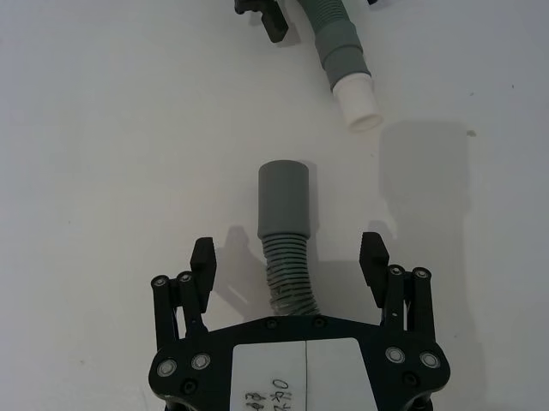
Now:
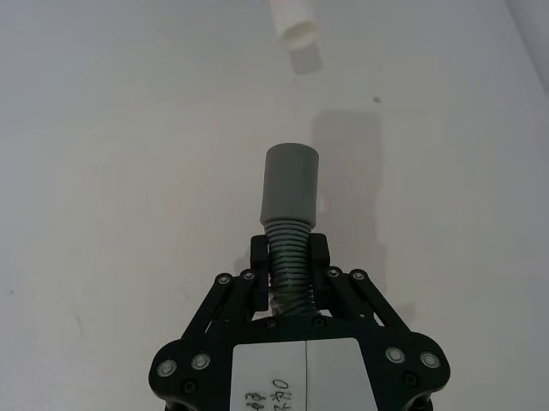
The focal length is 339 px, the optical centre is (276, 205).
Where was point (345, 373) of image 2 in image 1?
on the gripper
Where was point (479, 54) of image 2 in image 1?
out of view
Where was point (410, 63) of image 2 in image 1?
[502, 85]
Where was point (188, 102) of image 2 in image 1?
[245, 153]
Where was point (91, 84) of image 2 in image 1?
[151, 143]
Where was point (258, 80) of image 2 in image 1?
[320, 124]
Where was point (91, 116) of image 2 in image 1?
[151, 176]
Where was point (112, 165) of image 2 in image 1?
[171, 226]
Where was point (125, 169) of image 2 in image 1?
[183, 229]
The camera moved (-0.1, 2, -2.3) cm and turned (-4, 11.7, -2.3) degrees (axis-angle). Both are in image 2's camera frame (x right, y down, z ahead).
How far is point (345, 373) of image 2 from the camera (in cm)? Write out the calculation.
In image 1: it moves with the camera, so can't triangulate
Depth by eye ≈ 9.7 cm
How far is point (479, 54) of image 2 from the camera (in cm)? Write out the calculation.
In image 1: out of view, so can't triangulate
Depth by eye ≈ 24.2 cm
